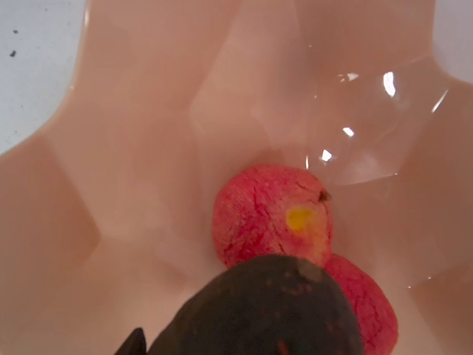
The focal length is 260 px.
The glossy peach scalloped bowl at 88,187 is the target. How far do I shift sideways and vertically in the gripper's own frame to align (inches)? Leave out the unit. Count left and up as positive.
[+2.2, +1.6]

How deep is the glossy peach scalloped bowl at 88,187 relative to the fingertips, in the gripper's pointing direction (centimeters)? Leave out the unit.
3.5

